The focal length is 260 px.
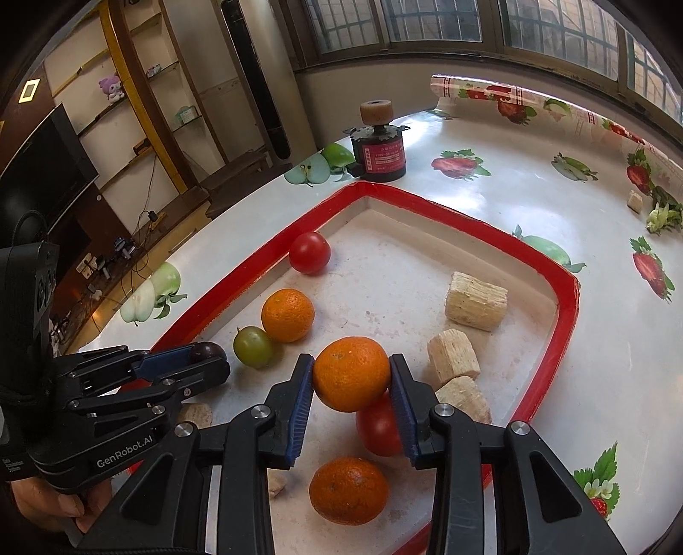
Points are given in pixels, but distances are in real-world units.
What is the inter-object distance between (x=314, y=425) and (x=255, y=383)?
0.168 ft

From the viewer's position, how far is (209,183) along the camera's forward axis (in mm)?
1242

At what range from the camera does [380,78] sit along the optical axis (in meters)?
1.122

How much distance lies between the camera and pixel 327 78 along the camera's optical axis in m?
1.329

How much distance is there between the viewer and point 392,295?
0.590 ft

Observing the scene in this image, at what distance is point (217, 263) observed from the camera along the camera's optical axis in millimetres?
245

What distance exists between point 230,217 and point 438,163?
0.843 feet

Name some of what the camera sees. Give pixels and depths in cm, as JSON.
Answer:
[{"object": "red tomato", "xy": [378, 427], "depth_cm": 10.8}]

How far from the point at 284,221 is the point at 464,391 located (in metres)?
0.232

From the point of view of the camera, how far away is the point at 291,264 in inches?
7.97

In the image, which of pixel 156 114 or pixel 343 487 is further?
pixel 156 114

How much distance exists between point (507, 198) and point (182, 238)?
68.25 inches

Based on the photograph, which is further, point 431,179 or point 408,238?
point 431,179

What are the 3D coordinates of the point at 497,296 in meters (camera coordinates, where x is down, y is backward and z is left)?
(0.001, -0.135, -0.086)

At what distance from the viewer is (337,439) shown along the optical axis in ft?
0.428

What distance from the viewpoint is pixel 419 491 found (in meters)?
0.104

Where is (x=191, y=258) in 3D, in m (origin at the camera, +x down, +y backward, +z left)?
(-0.039, -0.247, 0.171)

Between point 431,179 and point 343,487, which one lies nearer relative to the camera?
point 343,487
